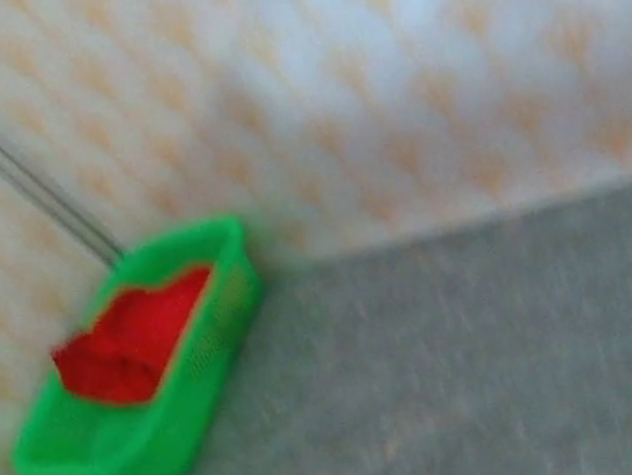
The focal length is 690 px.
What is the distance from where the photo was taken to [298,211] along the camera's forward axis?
89.7 cm

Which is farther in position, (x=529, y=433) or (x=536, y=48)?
(x=536, y=48)

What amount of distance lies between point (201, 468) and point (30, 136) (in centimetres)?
49.2

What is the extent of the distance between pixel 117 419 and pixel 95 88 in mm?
433

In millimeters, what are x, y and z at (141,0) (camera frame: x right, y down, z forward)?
(-179, -244, 723)

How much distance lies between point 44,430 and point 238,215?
0.37 metres

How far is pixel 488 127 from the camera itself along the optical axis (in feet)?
2.38

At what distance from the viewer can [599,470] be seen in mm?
503

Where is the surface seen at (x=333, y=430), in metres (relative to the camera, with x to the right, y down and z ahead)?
(0.018, 0.195, 0.689)

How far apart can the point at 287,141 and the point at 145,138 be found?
19.1cm

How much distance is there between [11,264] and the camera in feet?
3.05

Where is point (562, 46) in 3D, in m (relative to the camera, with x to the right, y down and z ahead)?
(0.228, -0.176, 0.637)

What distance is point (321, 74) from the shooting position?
2.403 feet

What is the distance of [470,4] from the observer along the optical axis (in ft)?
2.07

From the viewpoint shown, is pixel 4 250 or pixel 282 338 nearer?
pixel 282 338

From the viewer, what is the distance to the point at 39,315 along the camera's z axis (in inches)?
37.30

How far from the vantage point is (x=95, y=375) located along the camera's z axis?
91.4 centimetres

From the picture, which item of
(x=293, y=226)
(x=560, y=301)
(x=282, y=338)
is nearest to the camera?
(x=560, y=301)

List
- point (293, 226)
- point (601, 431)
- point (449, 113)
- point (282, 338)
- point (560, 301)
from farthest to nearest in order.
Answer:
point (293, 226) > point (282, 338) > point (449, 113) > point (560, 301) > point (601, 431)

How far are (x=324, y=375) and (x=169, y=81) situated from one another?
37.5 cm

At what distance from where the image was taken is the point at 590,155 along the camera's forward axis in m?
0.71

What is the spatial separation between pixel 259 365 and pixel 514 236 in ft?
1.11

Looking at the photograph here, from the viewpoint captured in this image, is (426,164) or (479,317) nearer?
(479,317)
